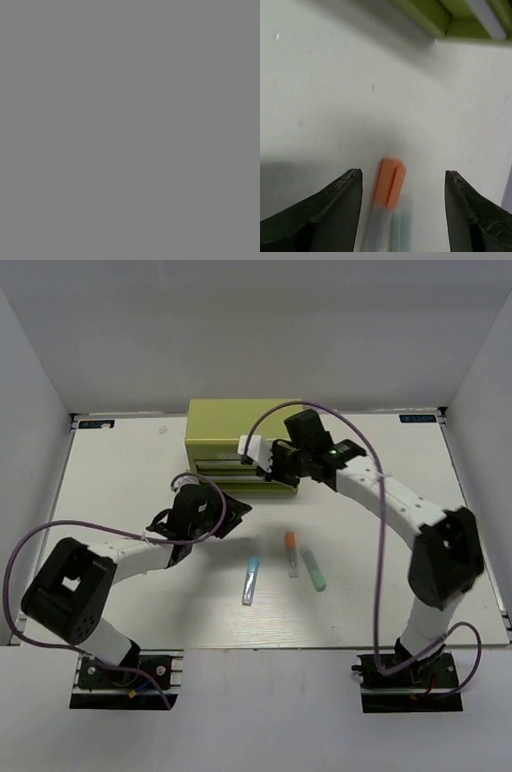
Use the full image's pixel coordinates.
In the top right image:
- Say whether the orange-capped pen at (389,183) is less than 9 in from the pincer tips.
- Yes.
